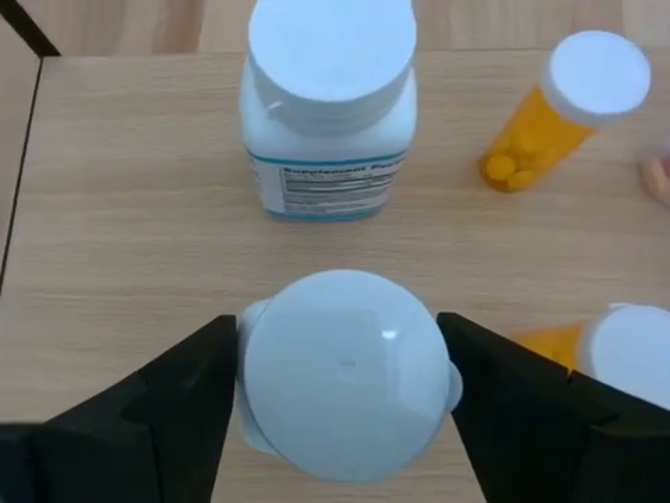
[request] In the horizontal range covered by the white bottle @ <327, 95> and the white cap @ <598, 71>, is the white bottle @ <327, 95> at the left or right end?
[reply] left
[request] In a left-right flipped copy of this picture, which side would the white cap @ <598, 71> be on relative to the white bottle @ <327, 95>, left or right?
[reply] left
